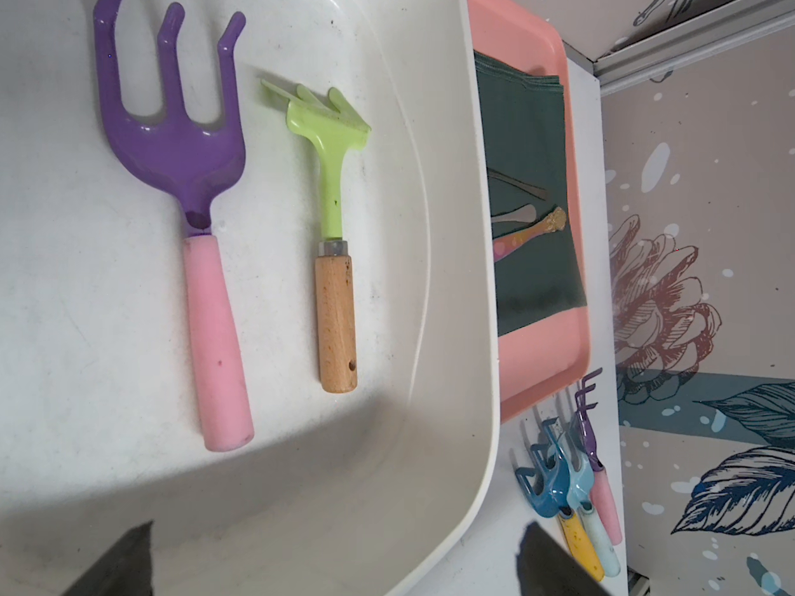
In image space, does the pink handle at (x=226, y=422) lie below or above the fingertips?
above
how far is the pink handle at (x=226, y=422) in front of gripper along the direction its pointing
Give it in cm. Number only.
10.2
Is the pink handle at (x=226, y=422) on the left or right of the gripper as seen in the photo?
left
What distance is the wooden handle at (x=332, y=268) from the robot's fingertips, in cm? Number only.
17.7
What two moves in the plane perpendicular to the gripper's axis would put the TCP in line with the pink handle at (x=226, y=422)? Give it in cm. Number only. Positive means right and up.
-5.4, -5.9
